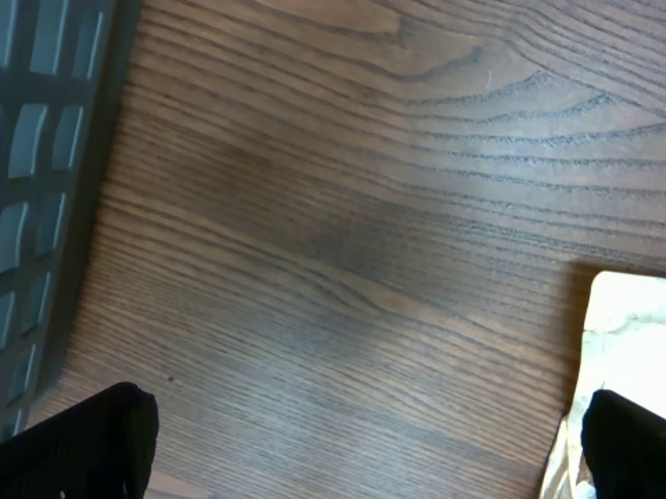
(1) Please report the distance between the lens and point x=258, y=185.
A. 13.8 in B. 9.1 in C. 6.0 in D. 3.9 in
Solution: B
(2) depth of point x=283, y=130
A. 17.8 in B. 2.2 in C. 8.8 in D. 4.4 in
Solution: C
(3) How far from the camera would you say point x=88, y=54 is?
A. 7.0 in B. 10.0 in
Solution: A
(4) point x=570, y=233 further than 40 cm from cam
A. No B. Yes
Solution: A
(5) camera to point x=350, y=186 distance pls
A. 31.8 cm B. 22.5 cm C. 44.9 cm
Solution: B
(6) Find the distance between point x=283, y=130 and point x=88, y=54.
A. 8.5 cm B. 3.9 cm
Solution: A
